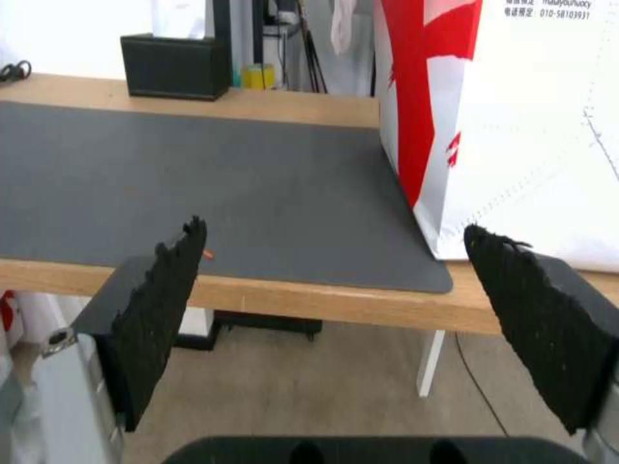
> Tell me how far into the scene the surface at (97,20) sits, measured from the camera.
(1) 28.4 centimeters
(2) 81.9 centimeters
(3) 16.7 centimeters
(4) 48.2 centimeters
2
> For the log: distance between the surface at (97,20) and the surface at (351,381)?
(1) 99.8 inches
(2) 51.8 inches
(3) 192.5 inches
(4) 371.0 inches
2
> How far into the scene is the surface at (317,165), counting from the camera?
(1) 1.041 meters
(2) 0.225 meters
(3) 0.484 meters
3
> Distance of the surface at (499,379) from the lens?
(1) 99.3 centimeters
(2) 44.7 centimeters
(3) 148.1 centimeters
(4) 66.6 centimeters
3
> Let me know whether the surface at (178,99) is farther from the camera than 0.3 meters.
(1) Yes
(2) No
1
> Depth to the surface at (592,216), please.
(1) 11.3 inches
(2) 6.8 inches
1
